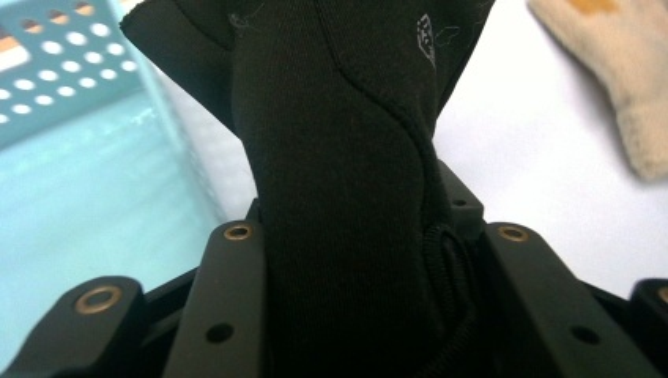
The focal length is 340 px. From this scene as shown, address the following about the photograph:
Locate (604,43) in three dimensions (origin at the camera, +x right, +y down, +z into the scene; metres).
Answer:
(0.195, -0.106, 0.246)

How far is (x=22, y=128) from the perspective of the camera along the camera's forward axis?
23.9cm

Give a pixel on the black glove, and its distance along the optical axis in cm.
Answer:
(347, 158), 6.9 cm

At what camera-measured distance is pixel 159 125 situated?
24.8cm

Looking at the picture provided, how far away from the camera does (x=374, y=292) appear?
0.066 m

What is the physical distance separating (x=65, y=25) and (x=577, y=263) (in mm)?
347

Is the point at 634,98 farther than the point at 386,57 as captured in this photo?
Yes

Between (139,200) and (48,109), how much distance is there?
9.7cm

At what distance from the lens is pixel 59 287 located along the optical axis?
204mm

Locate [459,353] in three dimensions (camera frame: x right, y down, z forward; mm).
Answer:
(24, 32, 66)

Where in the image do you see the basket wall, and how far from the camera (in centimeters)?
(77, 77), 23.3 centimeters

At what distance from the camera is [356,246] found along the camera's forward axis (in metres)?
0.067

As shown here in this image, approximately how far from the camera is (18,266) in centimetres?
20.8

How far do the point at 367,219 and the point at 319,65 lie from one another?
0.034 meters

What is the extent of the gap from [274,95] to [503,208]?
199mm

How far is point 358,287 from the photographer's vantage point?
0.066 metres

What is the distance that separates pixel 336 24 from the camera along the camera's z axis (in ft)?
0.242

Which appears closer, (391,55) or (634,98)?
(391,55)

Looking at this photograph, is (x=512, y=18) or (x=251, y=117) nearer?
(x=251, y=117)
